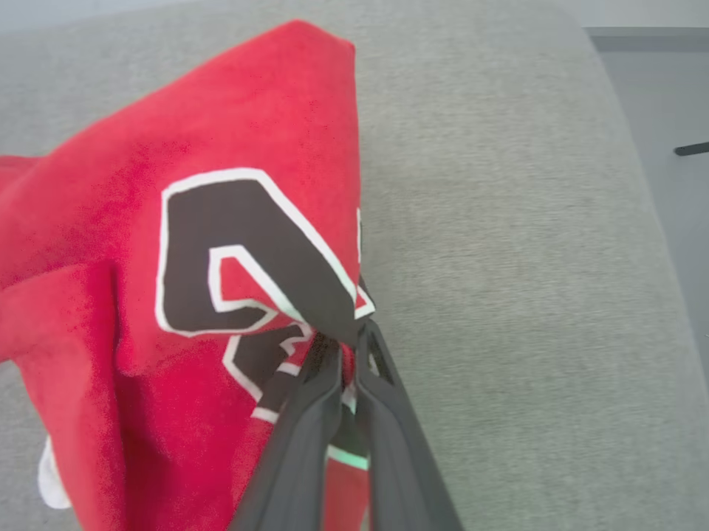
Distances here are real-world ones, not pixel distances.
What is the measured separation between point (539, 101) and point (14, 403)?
0.35 m

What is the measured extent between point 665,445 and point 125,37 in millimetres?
429

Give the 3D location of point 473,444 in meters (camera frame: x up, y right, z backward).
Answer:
(-0.086, 0.057, -0.176)

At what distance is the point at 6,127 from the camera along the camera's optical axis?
230 millimetres

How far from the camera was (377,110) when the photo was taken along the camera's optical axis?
23.5 centimetres

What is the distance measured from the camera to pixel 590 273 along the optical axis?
0.20 m

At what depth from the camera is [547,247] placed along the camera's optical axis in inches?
8.10

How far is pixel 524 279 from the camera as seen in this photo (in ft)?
0.66

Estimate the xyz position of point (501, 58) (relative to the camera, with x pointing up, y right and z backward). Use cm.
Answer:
(14.7, 10.4, -25.7)

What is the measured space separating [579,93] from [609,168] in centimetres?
6.1

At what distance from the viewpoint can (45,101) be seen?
23.8 cm

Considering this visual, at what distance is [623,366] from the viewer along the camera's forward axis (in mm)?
188

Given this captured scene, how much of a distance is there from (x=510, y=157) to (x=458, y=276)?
87mm

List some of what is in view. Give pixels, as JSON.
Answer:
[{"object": "garment", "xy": [183, 244]}]

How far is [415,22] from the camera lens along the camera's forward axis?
0.27m
